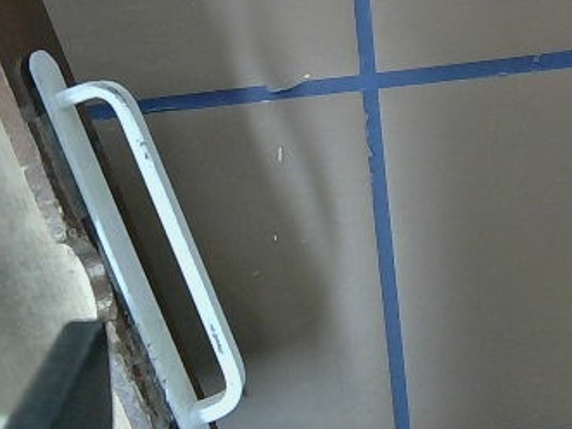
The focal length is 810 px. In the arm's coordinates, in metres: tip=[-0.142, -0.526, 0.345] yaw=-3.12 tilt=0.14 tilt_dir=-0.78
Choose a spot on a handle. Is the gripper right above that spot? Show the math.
Handle: pixel (194, 412)
Where the gripper would land: (379, 143)
Error right in the picture ≈ -0.082 m
Error up in the picture ≈ -0.104 m
Picture right, in the arm's axes = (cos(yaw), sin(yaw)) = (cos(-3.12), sin(-3.12)) = (-1.000, -0.022)
Picture up, in the arm's axes = (-sin(yaw), cos(yaw)) = (0.022, -1.000)
Move = error right × picture right + error up × picture up = -0.082 × (-1.000, -0.022) + (-0.104) × (0.022, -1.000) = (0.080, 0.106) m
Goal = tip + move = (-0.142, -0.526) + (0.080, 0.106) = (-0.062, -0.420) m
Distance to move = √(0.080² + 0.106²) = 0.133 m
Lined up (within 0.02 m)? 0.133 ≥ 0.02, so no
